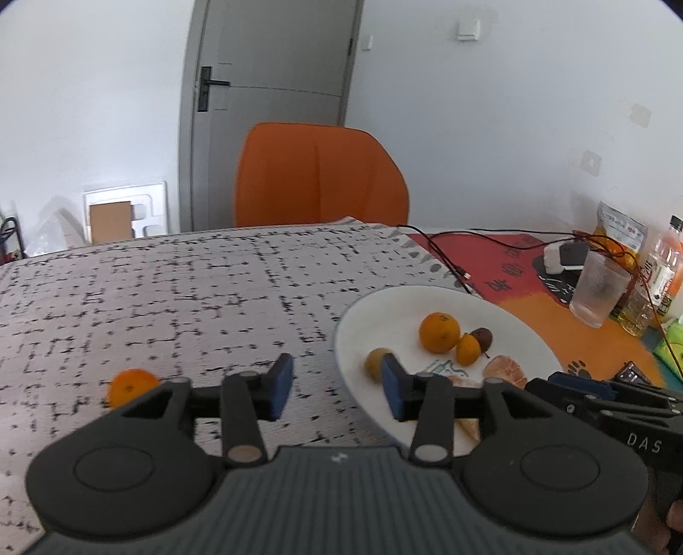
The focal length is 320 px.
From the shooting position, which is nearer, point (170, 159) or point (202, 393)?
point (202, 393)

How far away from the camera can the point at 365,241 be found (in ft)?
1.548

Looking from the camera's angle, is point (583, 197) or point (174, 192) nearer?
point (583, 197)

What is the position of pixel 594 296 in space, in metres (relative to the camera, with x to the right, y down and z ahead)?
(0.391, 0.017, 0.371)

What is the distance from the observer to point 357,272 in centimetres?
39.5

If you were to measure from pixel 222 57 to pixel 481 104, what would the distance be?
118.1cm

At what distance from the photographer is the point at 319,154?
0.755m

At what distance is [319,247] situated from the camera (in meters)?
0.429

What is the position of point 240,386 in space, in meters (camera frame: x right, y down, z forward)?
(-0.030, 0.030, 0.089)

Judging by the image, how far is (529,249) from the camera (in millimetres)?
631

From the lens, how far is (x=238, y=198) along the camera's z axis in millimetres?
603

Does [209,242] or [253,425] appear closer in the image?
[253,425]

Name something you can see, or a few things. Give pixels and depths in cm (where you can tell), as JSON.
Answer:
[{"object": "snack bag", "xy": [619, 226]}, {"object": "white plate", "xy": [354, 325], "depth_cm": 25.5}, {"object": "orange chair", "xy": [320, 175], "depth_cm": 76.9}, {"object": "white charger", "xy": [555, 256], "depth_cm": 50.8}]

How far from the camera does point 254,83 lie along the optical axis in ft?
4.258

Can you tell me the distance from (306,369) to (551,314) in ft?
1.227

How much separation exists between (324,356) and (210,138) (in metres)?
1.479

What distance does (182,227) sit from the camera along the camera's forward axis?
4.956 ft

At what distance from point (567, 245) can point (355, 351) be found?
525 mm
